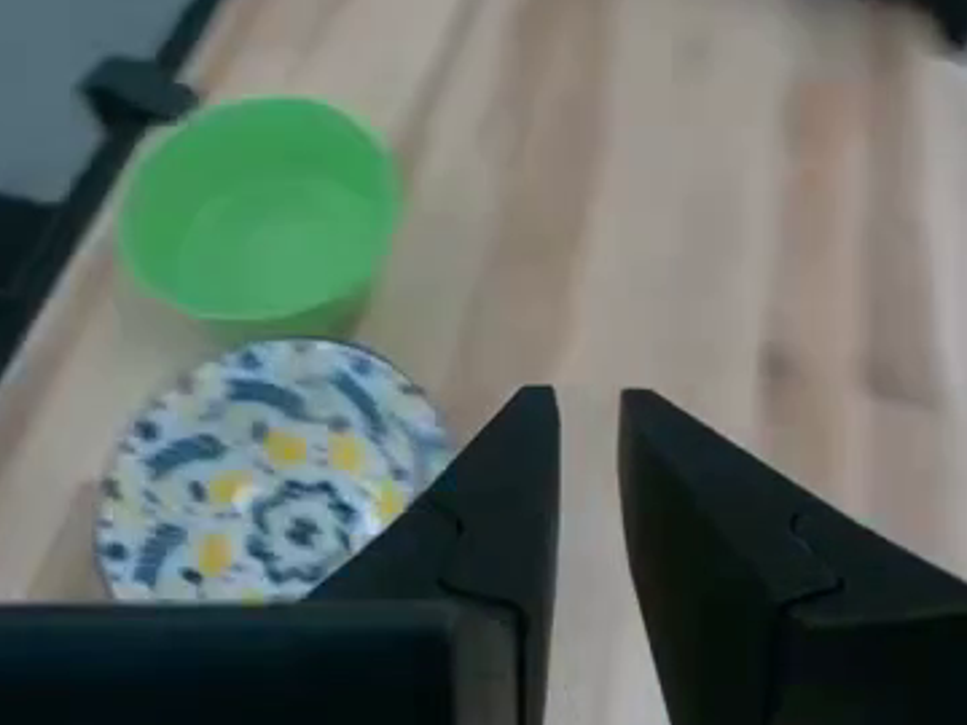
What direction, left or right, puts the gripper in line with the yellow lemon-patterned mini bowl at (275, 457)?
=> Left
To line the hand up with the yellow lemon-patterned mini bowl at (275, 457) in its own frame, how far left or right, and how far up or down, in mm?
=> 102 mm to the left, then 135 mm down
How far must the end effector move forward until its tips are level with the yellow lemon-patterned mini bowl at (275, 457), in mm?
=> Approx. 205 mm
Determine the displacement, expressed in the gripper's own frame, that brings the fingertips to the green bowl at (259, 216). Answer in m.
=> 0.130 m to the left, then 0.067 m down, then 0.312 m forward
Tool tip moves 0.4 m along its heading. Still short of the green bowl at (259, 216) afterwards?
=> No
